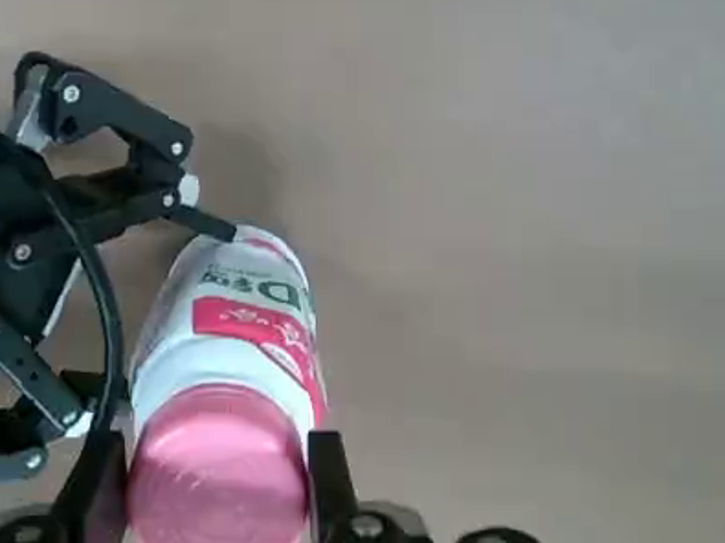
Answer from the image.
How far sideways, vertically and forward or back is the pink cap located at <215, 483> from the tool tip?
0.1 centimetres left, 0.2 centimetres down and 0.6 centimetres back in the hand's frame.
